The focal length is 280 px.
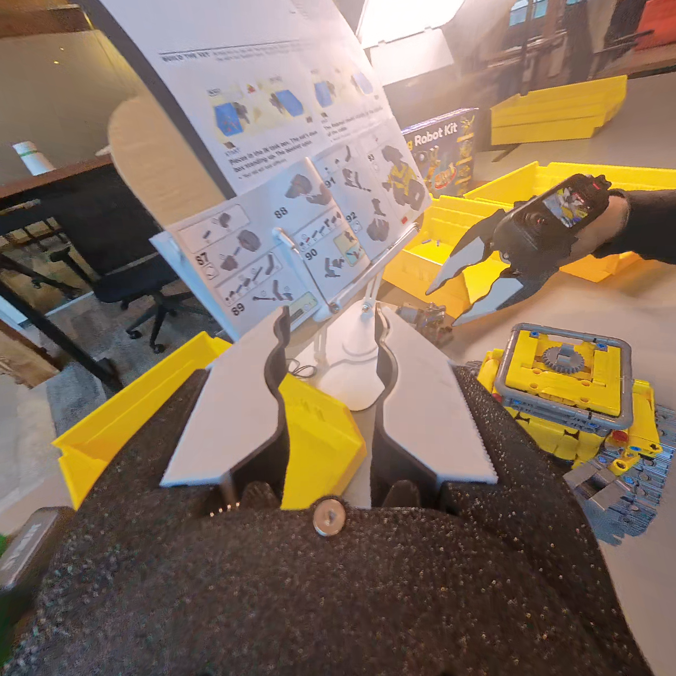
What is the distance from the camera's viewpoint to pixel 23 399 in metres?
1.82

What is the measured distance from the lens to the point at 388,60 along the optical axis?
22.79 inches

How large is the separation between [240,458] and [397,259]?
494 millimetres

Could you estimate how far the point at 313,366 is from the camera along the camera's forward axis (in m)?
0.46

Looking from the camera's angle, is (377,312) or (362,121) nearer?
(377,312)

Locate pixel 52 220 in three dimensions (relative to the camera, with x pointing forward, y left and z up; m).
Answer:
(3.738, 3.756, 1.543)

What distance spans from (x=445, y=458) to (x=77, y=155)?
399.5cm

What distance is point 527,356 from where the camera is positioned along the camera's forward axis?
254mm

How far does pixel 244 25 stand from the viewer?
0.920ft

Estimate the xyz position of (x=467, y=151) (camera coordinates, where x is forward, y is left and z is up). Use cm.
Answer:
(66.0, -30.1, 43.3)

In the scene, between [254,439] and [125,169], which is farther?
[125,169]

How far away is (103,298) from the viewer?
162.7cm

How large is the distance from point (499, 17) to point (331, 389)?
2.298ft

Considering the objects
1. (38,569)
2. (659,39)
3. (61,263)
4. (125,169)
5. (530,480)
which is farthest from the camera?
(61,263)

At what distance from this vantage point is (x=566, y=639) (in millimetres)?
39

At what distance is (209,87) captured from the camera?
24.9cm

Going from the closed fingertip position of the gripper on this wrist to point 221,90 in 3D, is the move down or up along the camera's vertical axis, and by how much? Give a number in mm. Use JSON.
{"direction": "up", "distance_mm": 208}

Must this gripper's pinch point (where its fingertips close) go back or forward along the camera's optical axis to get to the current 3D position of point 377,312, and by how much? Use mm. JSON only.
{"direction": "back", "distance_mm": 19}

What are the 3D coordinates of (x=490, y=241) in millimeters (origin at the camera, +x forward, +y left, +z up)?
(324, -175, 111)

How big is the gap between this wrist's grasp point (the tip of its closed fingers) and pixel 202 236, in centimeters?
15.0

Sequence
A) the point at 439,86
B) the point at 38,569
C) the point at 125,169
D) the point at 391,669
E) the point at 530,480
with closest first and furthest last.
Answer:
1. the point at 391,669
2. the point at 530,480
3. the point at 125,169
4. the point at 38,569
5. the point at 439,86

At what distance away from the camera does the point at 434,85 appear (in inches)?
23.65

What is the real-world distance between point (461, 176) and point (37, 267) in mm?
4671

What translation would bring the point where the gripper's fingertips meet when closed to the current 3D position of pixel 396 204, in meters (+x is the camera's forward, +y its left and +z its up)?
(0.224, -0.077, 0.163)

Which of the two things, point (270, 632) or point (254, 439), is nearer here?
point (270, 632)

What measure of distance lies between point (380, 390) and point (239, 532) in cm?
36.2

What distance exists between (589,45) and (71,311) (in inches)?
192.34
